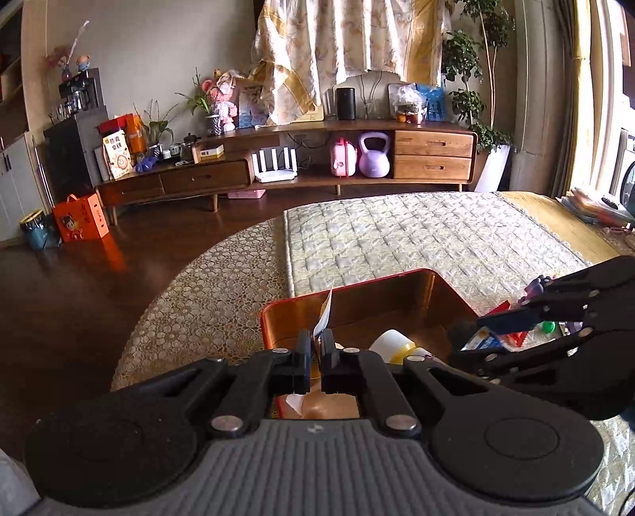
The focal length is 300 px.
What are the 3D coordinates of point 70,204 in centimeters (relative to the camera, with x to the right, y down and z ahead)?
(-173.2, -42.9, 155.3)

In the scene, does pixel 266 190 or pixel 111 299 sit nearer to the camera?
pixel 111 299

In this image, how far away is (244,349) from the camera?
311 mm

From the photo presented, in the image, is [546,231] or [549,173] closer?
[546,231]

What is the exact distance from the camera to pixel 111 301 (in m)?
1.176

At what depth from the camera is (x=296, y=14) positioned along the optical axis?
1.288m

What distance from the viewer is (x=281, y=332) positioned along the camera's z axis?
290 mm

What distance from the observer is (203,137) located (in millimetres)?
1631

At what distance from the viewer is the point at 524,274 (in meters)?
0.370

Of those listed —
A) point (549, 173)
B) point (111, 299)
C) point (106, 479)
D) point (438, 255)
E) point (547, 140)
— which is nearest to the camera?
point (106, 479)

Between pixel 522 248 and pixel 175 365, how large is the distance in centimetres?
55.3

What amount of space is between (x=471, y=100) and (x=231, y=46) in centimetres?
154.6

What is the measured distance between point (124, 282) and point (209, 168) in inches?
32.14

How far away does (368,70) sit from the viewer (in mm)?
1483

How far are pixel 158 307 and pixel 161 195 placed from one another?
1.618 meters

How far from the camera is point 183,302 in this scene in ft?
1.259

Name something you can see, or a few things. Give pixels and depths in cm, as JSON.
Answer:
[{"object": "box", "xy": [358, 288], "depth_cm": 28.7}]

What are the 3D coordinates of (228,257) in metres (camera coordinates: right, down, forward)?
(-0.139, -0.011, 0.468)
